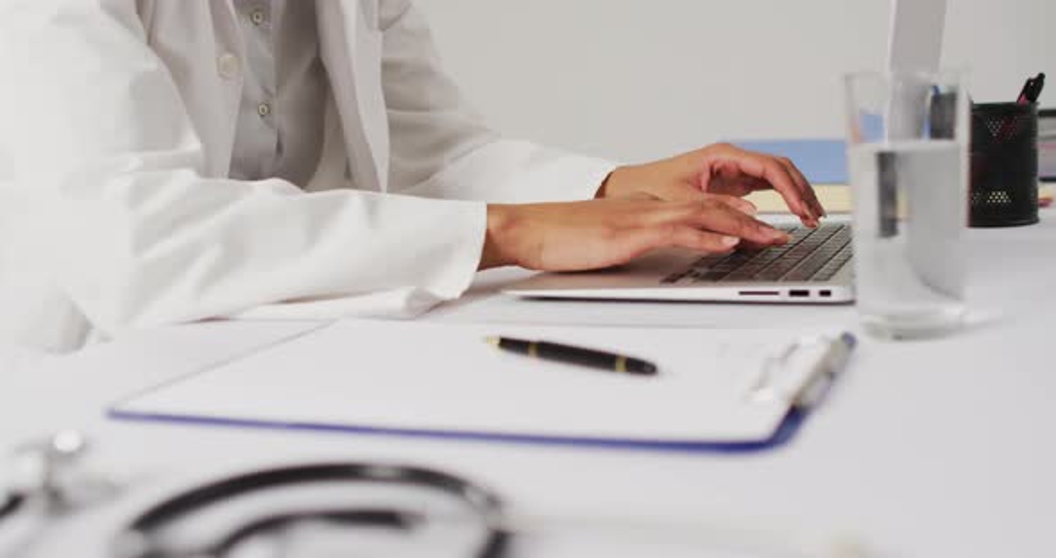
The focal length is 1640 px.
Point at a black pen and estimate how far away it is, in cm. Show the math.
Location: (577, 356)
Opposite edges: (487, 340), (655, 369)
Size in pixels = sqrt((655 - 487)**2 + (369 - 340)**2) = 170 px
True size ~ 8.1 cm
Depth = focal length * true size / size in pixels = 1640 * 8.1 / 170 = 78.1 cm
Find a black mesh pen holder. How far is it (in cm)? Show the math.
Location: (1004, 165)
Opposite edges: (1003, 226), (1006, 102)
Size in pixels = sqrt((1006 - 1003)**2 + (226 - 102)**2) = 124 px
True size ~ 9.5 cm
Depth = focal length * true size / size in pixels = 1640 * 9.5 / 124 = 125.6 cm
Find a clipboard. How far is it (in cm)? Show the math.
Location: (512, 390)
Opposite edges: (110, 412), (840, 369)
Size in pixels = sqrt((840 - 110)**2 + (412 - 369)**2) = 731 px
True size ~ 33.1 cm
Depth = focal length * true size / size in pixels = 1640 * 33.1 / 731 = 74.3 cm
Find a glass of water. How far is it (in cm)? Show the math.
Location: (910, 199)
Opposite edges: (906, 72), (911, 337)
Size in pixels = sqrt((911 - 906)**2 + (337 - 72)**2) = 265 px
True size ~ 13.5 cm
Depth = focal length * true size / size in pixels = 1640 * 13.5 / 265 = 83.5 cm
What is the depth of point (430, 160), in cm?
162.0
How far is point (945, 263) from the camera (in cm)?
83.8
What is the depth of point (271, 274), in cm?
99.0
